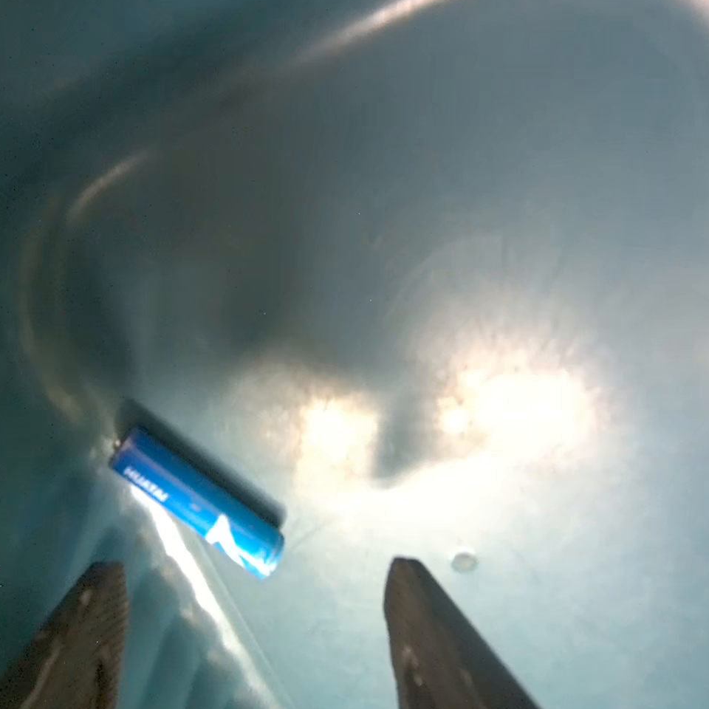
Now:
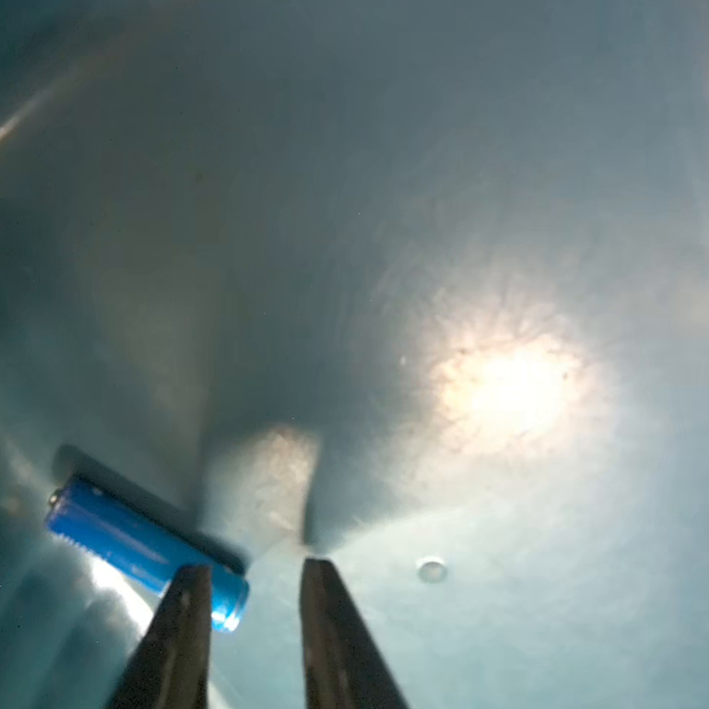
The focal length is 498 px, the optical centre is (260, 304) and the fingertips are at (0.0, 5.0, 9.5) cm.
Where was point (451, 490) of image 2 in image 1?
[488, 489]
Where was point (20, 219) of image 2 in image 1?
[132, 233]
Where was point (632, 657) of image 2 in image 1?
[631, 655]
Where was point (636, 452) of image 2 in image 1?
[652, 470]
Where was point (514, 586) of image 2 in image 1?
[534, 581]
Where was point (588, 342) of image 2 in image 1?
[622, 371]
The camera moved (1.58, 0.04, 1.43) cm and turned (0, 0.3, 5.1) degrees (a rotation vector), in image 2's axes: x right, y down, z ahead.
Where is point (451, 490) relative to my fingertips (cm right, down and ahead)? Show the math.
Match in image 1: (488, 489)
Lens distortion: small
Corrected for the turn = (488, 489) rotated by (0, -0.3, -5.1) degrees = (500, 468)
Disparity in x = 500 − 451 = 49 px
Pixels from centre = 500 − 260 = 240 px
Depth = (focal length × move right − pixels from centre × move ahead) ÷ disparity = (498 × 1.58 − 240 × 1.43) ÷ 49 = (786.84 − 343.2) ÷ 49 = 443.64 ÷ 49 = 9.1 cm
Right of the camera ≈ 3.5 cm
Down from the camera ≈ 3.2 cm
From the fingertips = (right, down, depth) − fingertips = (3.5, 3.2, 9.1) − (0.0, 5.0, 9.5) = (3.5, -1.8, -0.4) cm
Between the fingers? no
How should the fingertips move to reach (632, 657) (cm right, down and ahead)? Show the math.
Match in image 1: (631, 655)
Lens distortion: small
Corrected for the turn = (631, 655) rotated by (0, -0.3, -5.1) degrees = (657, 619)
Disparity in y = 619 − 657 = -38 px
Pixels from centre = 619 − 304 = 315 px
Depth = (focal length × move down − pixels from centre × move ahead) ÷ disparity = (498 × 0.04 − 315 × 1.43) ÷ (-38) = (19.92 − 450.45) ÷ (-38) = -430.53 ÷ (-38) = 11.3 cm
Right of the camera ≈ 8.5 cm
Down from the camera ≈ 7.6 cm
From the fingertips = (right, down, depth) − fingertips = (8.5, 7.6, 11.3) − (0.0, 5.0, 9.5) = (8.5, 2.6, 1.8) cm
Between the fingers? no
